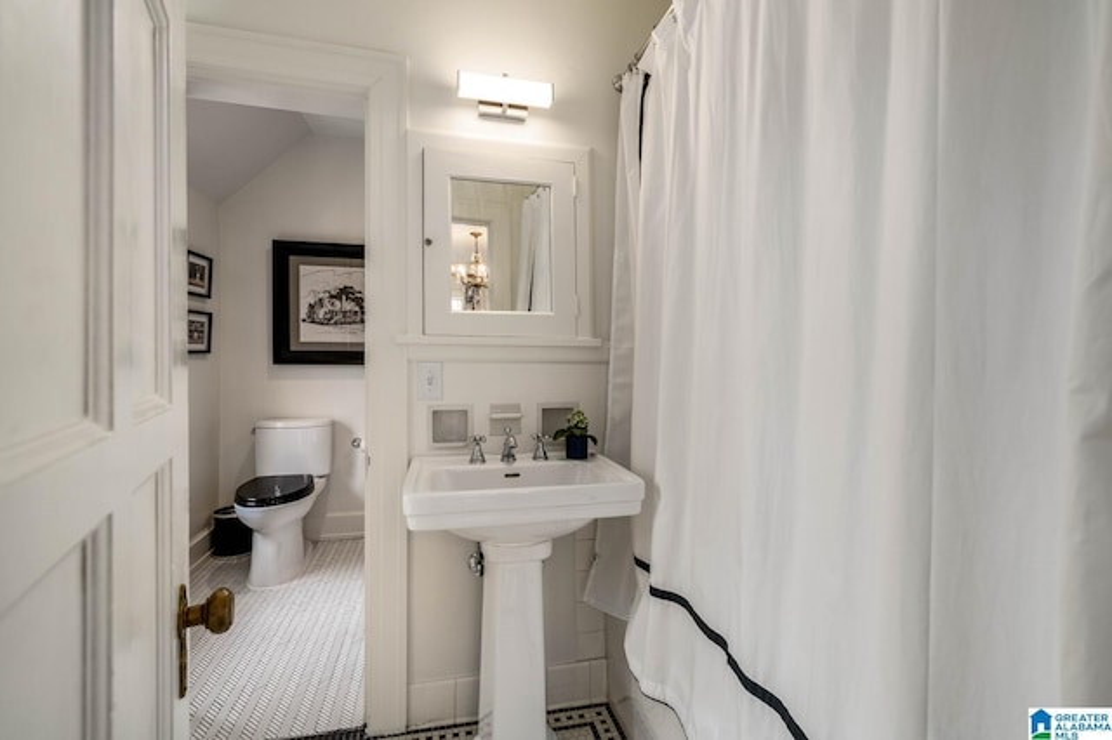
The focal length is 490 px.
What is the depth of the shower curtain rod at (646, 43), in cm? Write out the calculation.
Edge pixels: (672, 7), (613, 89)
True span: about 35.3 cm
Span in the image = sqrt((672 - 613)^2 + (89 - 7)^2) = 101 px
Distance from the camera = focal length * true span / span in the image = 490 * 35.3 / 101 = 171.3 cm
